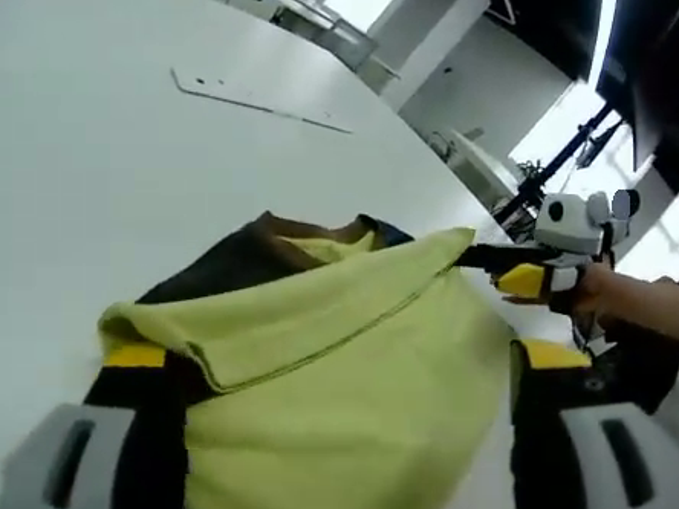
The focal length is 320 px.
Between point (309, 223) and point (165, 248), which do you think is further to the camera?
point (309, 223)

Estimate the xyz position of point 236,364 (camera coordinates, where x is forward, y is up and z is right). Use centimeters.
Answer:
(13.8, -5.2, -4.7)

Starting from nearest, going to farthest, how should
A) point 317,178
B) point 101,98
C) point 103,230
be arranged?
1. point 103,230
2. point 101,98
3. point 317,178

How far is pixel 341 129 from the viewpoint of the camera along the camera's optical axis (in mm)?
478

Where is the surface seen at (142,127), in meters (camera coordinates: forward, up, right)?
(0.203, 0.093, -0.155)

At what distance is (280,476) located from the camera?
4.66 inches

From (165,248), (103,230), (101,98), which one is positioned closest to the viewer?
(103,230)

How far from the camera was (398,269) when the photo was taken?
0.26 meters

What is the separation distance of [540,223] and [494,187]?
6.259 ft

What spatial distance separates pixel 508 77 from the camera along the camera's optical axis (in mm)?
4045

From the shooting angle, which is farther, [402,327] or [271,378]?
[402,327]

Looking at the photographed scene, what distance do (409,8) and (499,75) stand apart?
1.83 metres

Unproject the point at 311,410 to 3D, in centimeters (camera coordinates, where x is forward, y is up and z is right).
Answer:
(15.0, -8.0, -1.4)

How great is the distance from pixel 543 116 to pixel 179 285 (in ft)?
17.56

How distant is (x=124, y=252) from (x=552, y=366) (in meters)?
0.19

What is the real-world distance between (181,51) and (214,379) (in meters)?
0.40

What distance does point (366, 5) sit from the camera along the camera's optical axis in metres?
4.50

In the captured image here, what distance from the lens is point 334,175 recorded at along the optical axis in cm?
35.8

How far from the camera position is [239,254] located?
0.615 feet

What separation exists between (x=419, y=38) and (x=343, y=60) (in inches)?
80.51

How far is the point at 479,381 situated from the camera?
258 mm

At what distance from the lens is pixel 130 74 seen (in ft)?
0.75

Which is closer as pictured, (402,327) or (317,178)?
(402,327)
